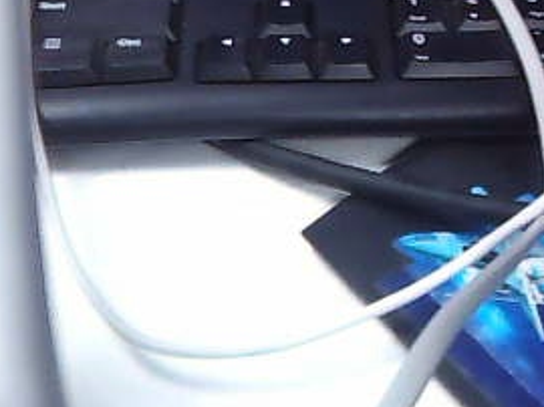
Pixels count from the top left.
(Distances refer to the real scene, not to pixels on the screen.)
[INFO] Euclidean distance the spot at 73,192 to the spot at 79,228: 1.6 cm
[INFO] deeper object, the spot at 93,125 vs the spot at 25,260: the spot at 93,125
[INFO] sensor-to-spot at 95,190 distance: 29.6 cm
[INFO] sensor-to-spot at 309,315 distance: 26.5 cm
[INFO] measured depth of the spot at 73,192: 29.6 cm
